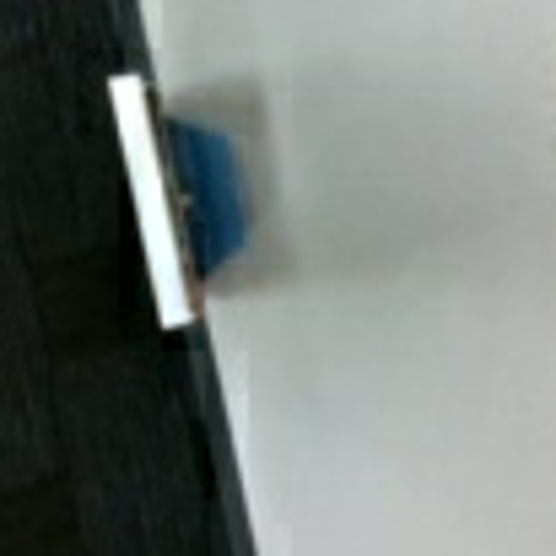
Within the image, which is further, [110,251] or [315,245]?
[110,251]

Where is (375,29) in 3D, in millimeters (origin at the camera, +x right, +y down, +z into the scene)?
(22, -57, 191)

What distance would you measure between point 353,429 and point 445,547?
3.7 cm

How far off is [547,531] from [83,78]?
159 millimetres

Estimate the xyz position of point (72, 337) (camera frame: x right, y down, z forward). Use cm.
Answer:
(-5.7, 1.6, 22.7)

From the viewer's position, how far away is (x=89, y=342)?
230 millimetres

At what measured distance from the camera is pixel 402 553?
20.8 centimetres

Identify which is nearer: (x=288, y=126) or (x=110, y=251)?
(x=288, y=126)

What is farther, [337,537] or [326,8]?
[337,537]

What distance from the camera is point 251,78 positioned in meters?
0.207

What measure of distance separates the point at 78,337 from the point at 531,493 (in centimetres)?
12.5

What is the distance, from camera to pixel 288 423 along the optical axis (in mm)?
218

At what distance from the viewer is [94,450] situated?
238 mm

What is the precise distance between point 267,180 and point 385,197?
0.031 meters

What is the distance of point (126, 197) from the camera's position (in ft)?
0.742

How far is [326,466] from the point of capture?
0.706 ft

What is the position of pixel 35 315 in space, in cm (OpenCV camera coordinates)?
(-6.5, 1.0, 22.0)

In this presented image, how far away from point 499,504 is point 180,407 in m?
0.101

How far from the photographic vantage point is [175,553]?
0.258m

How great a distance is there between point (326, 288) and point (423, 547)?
0.070m

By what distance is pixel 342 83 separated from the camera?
196mm
